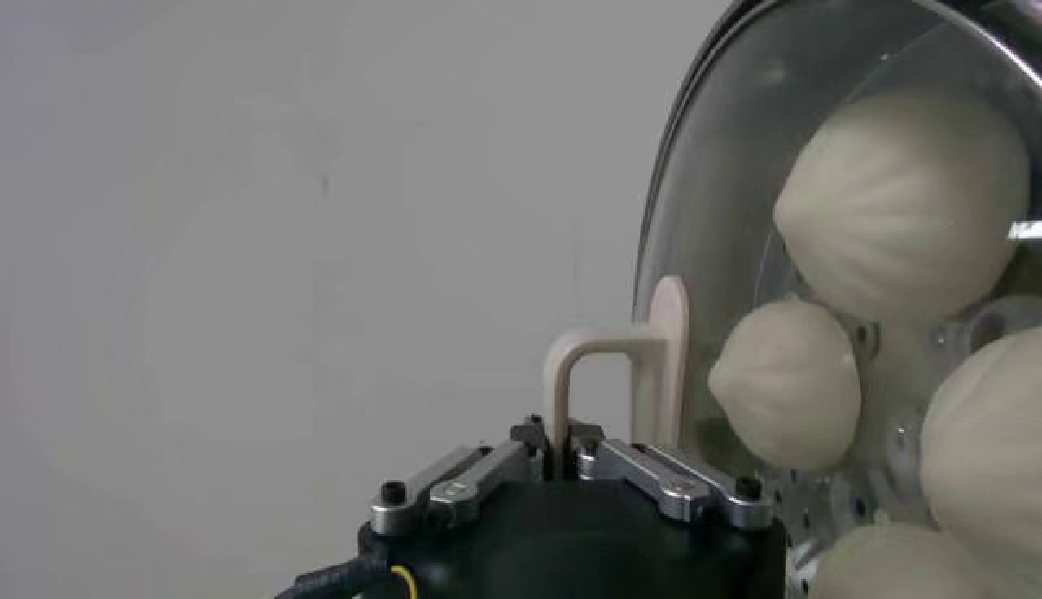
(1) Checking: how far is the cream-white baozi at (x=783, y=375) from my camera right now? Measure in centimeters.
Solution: 22.8cm
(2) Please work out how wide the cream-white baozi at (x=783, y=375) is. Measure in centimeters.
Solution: 6.0cm
